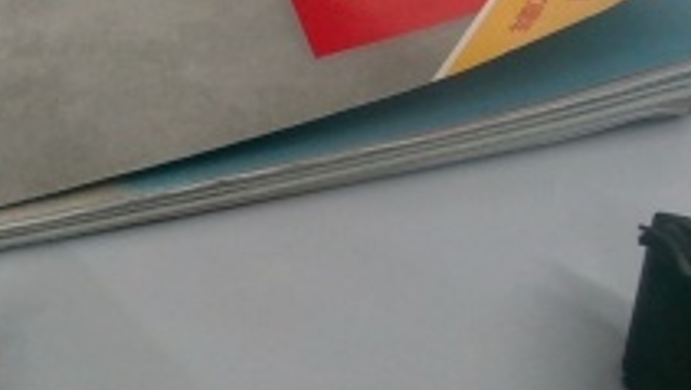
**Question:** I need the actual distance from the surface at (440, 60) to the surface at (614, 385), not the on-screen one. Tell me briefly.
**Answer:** I get 5.3cm.

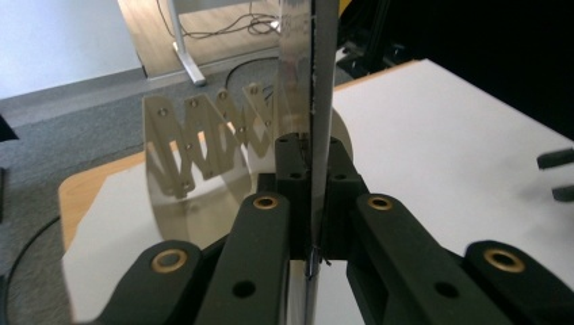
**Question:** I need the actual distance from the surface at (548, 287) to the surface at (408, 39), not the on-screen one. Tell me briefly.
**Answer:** I get 182.1cm.

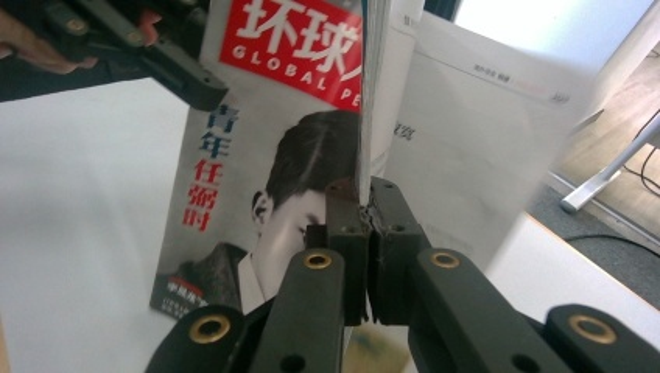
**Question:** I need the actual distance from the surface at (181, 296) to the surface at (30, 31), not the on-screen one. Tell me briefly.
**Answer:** I get 17.4cm.

